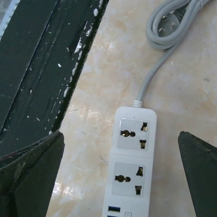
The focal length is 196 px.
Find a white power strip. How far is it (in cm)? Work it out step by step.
Location: (133, 158)
Endpoints: (109, 160), (152, 164)
Span in the image = √((152 - 109)² + (164 - 160)²) = 43 px
Physical span ≈ 4.7 cm
Depth = focal length · physical span / span in the image = 196 · 4.7 / 43 = 21.4 cm
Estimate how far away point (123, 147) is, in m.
0.217
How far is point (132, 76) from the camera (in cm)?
26.6
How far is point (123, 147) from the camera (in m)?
0.218
